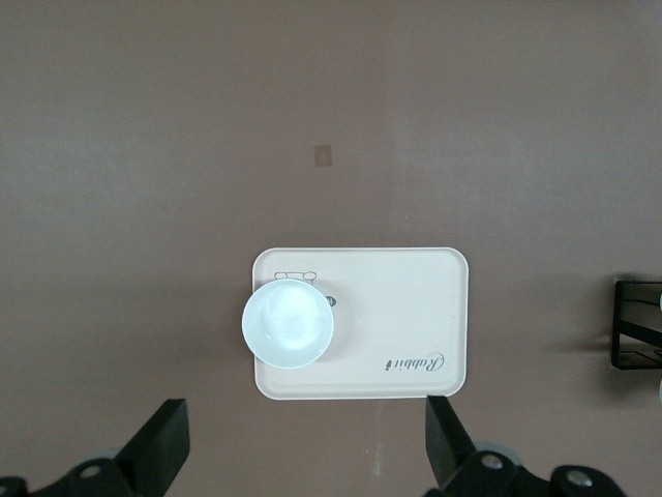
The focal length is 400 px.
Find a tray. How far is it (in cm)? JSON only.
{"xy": [396, 299], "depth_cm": 57.9}
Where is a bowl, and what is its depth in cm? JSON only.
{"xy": [288, 316], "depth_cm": 56.2}
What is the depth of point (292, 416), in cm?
59.0
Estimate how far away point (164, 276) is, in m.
0.57
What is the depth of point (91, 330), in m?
0.57
